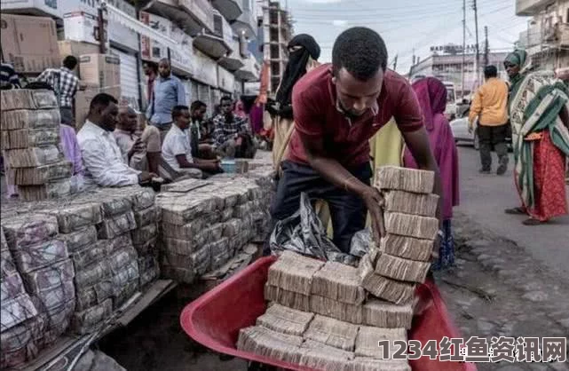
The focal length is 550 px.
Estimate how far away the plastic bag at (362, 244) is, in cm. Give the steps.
Edge pixels: (367, 227), (356, 256)
Real size ~ 15.4 cm
Apparent size = sqrt((367 - 356)**2 + (256 - 227)**2) = 31 px
Depth = focal length * real size / apparent size = 550 * 15.4 / 31 = 273.2 cm
